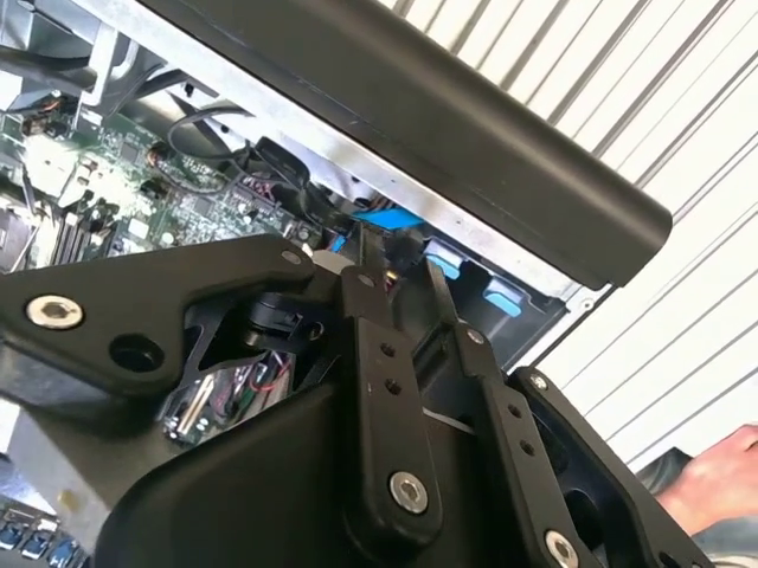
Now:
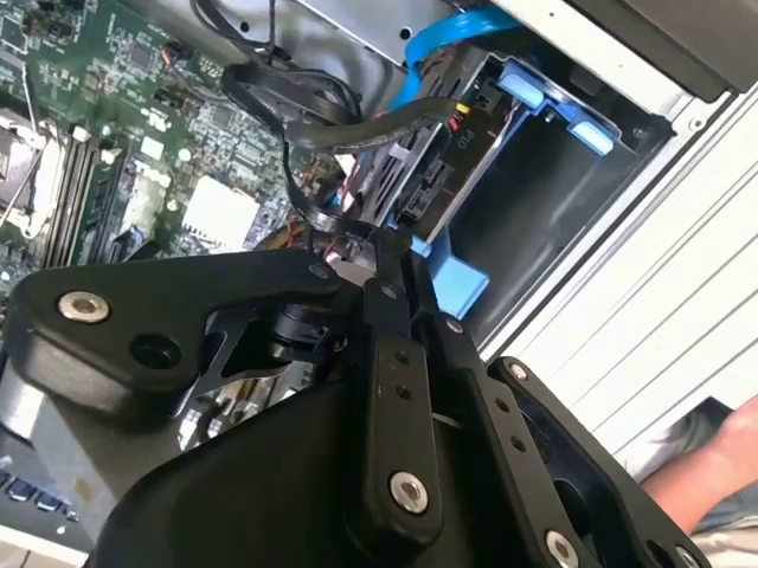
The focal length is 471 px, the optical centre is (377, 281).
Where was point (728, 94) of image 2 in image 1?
[610, 285]
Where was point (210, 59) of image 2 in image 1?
[192, 157]
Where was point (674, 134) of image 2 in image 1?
[568, 311]
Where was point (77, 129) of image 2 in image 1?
[69, 215]
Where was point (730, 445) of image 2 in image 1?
[689, 491]
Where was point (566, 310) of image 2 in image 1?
hidden
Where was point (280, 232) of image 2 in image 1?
hidden
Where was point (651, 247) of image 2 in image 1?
[599, 329]
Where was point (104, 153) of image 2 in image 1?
[94, 236]
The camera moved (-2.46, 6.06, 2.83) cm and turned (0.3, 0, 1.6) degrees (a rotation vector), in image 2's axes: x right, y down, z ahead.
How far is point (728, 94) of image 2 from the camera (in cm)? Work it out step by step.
In image 1: (610, 285)
Lens distortion: small
With the camera's turn undone = (610, 285) rotated by (-0.3, 0, -1.6) degrees = (610, 281)
Parallax in y = 281 − 94 = 187 px
Pixels from centre = 281 − 281 = 0 px
Depth = (focal length × move down − pixels from centre × move ahead) ÷ parallax = (471 × 6.06 − 0 × 2.83) ÷ 187 = (2854.26 − 0) ÷ 187 = 2854.26 ÷ 187 = 15.3 cm
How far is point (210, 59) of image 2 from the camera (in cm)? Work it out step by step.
In image 1: (192, 157)
Lens distortion: small
With the camera's turn undone = (192, 157) rotated by (-0.3, 0, -1.6) degrees = (189, 165)
Parallax in y = 165 − 59 = 106 px
Pixels from centre = 165 − 281 = -116 px
Depth = (focal length × move down − pixels from centre × move ahead) ÷ parallax = (471 × 6.06 − (-116) × 2.83) ÷ 106 = (2854.26 − (-328.28)) ÷ 106 = 3182.54 ÷ 106 = 30.0 cm
